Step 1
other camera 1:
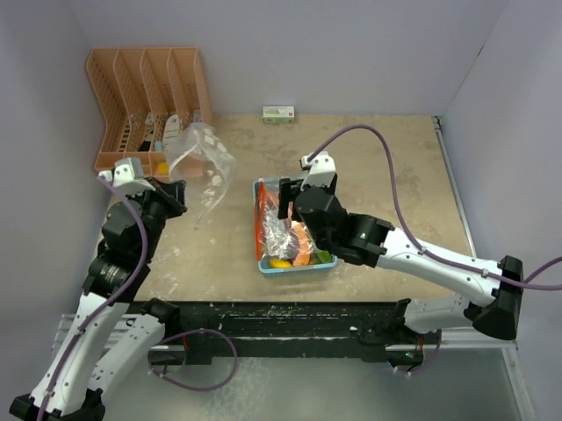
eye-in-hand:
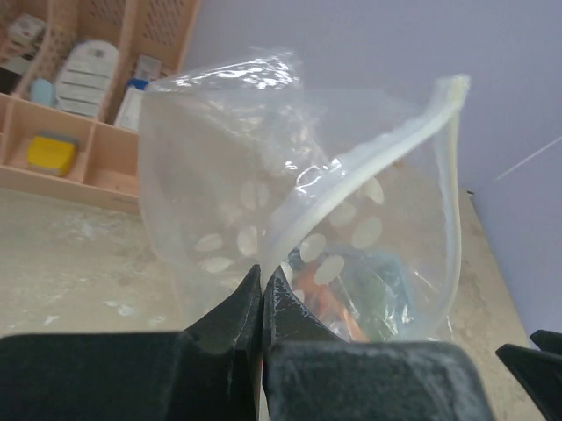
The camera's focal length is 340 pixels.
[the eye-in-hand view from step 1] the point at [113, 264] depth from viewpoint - 16.4 inches.
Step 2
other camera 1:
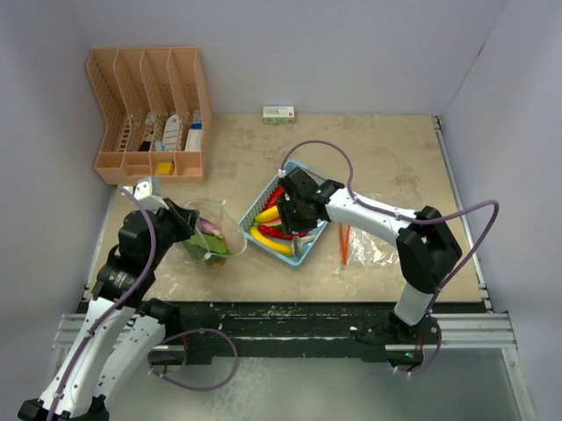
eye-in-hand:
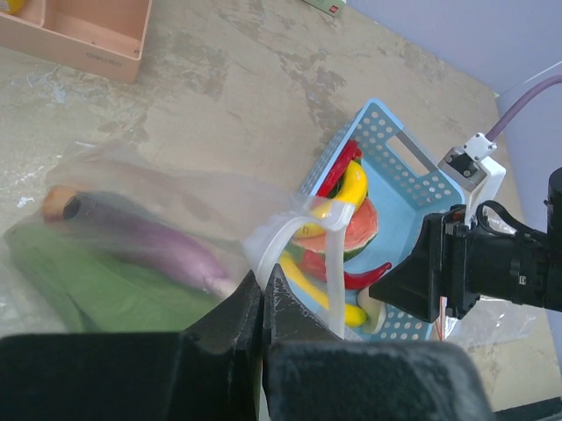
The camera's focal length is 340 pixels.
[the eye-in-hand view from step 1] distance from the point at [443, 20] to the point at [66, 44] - 24.2 inches.
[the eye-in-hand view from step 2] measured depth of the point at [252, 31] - 19.2 inches.
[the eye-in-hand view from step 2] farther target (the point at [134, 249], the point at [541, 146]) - The point at [541, 146].
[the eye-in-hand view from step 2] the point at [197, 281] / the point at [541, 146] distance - 34.3 inches.
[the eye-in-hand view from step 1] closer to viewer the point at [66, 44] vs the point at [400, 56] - The point at [66, 44].
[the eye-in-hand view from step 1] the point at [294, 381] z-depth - 1.2 inches.
